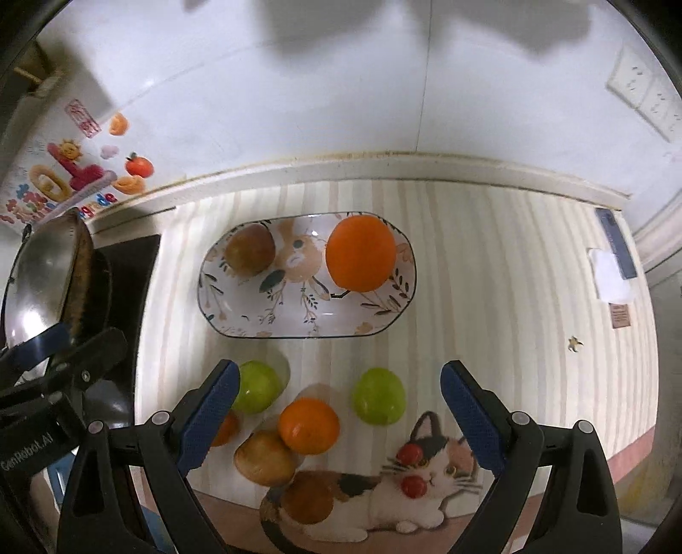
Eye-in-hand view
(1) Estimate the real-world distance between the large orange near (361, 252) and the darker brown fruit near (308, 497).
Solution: 26.3 centimetres
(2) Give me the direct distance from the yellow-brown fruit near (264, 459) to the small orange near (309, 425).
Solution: 6.0 centimetres
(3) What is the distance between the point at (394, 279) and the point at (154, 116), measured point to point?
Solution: 39.6 centimetres
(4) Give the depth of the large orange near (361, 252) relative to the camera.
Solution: 25.7 centimetres
